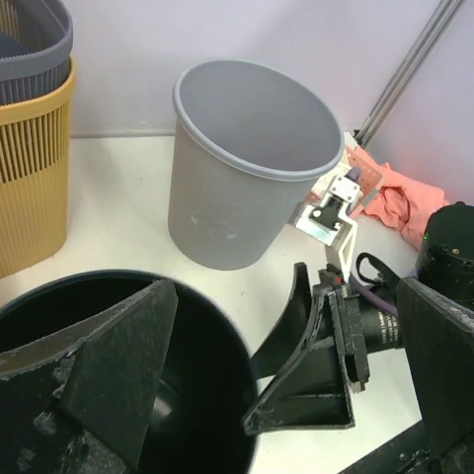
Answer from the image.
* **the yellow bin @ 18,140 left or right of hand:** Left.
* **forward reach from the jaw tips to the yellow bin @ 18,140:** 0.230m.
